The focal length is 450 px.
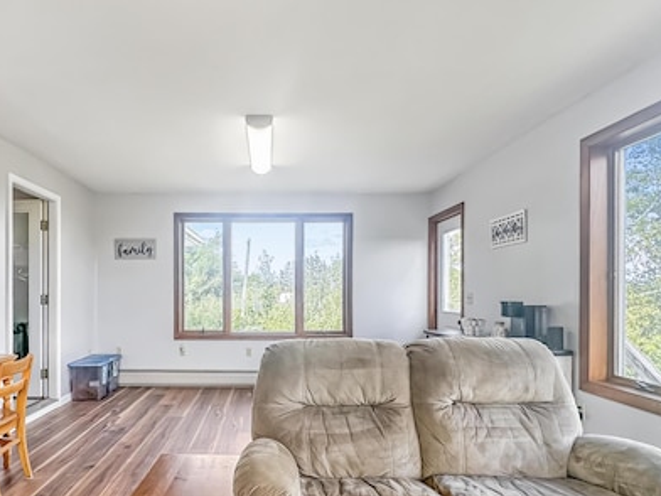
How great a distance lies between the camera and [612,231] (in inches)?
126

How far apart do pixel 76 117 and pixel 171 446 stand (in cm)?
261

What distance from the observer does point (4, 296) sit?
3344 millimetres

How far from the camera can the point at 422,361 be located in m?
2.14

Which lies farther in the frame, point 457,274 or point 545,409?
point 457,274

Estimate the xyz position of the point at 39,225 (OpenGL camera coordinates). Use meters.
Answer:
(-3.06, 0.24, -4.34)

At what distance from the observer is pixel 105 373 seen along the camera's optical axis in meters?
4.66

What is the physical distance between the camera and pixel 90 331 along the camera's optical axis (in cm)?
517

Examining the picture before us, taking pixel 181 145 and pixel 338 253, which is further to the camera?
pixel 338 253

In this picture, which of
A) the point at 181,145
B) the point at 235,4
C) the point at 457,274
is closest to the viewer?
the point at 235,4

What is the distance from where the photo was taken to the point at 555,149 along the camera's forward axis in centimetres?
364

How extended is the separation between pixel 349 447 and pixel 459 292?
367cm

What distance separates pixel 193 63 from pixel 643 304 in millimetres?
2969

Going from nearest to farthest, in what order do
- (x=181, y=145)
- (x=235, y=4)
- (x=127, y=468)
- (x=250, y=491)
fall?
(x=250, y=491) < (x=235, y=4) < (x=127, y=468) < (x=181, y=145)

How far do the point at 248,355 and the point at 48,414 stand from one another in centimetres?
246

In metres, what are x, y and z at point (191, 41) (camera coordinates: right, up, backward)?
(-0.73, 1.03, -2.36)

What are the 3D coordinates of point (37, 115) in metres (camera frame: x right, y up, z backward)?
(-2.14, 0.95, -3.11)

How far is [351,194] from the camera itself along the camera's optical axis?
6.02m

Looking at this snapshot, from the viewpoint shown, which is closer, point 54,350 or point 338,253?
point 54,350

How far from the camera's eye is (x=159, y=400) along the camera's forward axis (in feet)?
15.3

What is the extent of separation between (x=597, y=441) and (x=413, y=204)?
14.5ft

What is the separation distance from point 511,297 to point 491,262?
0.48 meters

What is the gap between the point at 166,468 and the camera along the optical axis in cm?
183
